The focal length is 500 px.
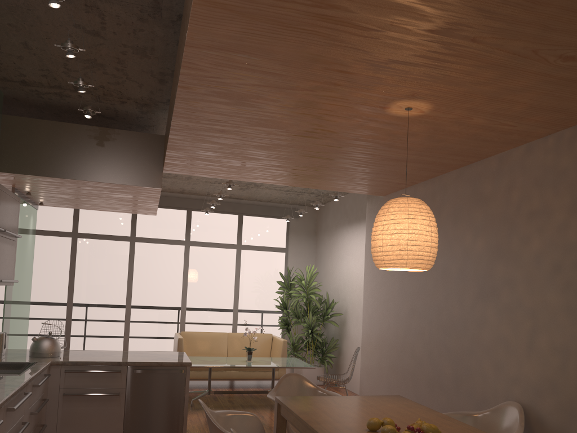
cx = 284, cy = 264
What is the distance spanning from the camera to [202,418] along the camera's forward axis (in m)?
6.06

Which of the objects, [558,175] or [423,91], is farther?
[558,175]

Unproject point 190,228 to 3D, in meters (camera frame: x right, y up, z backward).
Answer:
(-1.85, 0.71, -9.71)

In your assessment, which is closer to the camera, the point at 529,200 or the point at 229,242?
the point at 529,200

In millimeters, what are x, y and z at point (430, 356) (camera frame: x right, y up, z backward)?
(1411, -882, -4811)

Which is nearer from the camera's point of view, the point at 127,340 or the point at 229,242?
the point at 127,340

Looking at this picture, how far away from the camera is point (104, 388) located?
4380mm

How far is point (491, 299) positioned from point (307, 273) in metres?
4.80

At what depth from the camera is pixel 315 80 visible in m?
2.83

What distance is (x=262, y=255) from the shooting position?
33.1 ft

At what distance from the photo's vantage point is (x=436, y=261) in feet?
15.8

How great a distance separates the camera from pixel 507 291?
3854 millimetres

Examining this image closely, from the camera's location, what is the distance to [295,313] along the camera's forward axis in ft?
28.7

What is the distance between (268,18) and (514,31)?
1.10 meters

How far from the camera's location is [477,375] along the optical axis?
4.13m

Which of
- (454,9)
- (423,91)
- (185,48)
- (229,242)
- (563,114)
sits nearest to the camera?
(454,9)

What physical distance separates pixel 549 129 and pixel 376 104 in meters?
1.29

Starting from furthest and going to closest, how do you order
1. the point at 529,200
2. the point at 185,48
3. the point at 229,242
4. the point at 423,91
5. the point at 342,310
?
1. the point at 229,242
2. the point at 342,310
3. the point at 529,200
4. the point at 423,91
5. the point at 185,48

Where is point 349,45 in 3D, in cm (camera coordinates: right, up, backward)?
(31, 106, -241)

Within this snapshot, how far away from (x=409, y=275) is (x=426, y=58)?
3.07 m

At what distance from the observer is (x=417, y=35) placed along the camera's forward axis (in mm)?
2285

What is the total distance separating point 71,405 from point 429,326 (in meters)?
3.36

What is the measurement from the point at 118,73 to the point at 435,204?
316cm
